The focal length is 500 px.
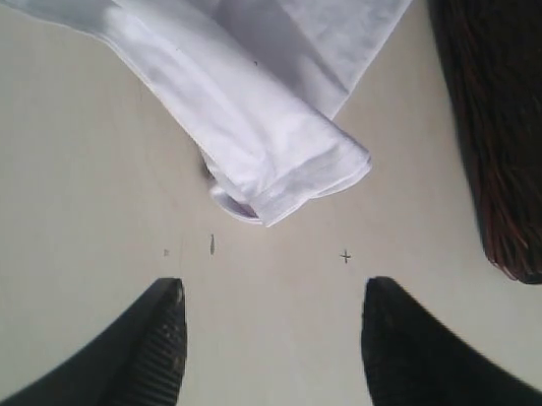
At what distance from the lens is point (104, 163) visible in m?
0.33

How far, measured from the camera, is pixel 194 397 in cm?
34.2

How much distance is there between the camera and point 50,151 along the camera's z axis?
31.5 cm

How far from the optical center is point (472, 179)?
414 millimetres

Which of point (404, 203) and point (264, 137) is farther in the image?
point (404, 203)

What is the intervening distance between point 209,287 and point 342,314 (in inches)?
4.06

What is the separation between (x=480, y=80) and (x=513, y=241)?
0.13 metres

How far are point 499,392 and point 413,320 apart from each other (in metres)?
0.02

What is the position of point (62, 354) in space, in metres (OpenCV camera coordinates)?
(-0.128, 0.093, 0.317)

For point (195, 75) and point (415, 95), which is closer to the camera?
point (195, 75)

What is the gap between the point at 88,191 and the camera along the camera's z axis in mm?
322

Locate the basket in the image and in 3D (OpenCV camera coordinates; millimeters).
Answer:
(528, 104), at (179, -69, 349)

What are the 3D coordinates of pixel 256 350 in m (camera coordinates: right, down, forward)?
(-0.010, 0.103, 0.356)

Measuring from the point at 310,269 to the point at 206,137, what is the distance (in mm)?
124

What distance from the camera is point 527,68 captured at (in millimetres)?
341

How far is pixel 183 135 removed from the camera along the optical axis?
13.28 inches

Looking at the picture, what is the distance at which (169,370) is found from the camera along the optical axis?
0.10 metres
